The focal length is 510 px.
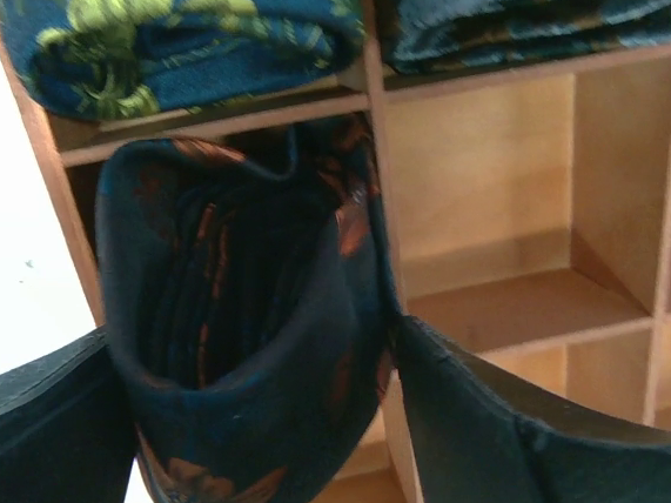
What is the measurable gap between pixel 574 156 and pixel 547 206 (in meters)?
0.02

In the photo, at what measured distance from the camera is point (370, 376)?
0.13 metres

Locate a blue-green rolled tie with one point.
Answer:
(182, 37)

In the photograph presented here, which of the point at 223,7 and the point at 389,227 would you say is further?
the point at 389,227

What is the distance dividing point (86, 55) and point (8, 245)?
0.09 meters

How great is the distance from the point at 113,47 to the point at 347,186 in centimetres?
7.0

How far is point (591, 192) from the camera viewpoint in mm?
189

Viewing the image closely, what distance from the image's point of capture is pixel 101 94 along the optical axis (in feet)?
0.43

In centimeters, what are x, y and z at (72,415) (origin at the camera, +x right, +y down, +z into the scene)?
(-5.1, 3.1, 9.2)

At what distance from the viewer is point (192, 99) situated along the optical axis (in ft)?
0.50

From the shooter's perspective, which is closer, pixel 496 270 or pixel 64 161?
pixel 64 161

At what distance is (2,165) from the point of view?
16.3cm

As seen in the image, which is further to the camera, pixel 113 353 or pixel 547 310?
pixel 547 310

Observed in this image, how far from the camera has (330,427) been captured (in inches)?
4.57

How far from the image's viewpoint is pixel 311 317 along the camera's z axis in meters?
0.11

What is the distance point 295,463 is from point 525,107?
146 millimetres

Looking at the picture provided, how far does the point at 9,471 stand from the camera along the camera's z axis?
2.80 inches

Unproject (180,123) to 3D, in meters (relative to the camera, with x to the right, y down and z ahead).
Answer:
(-0.042, -0.034, 0.135)

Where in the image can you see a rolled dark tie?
(241, 330)
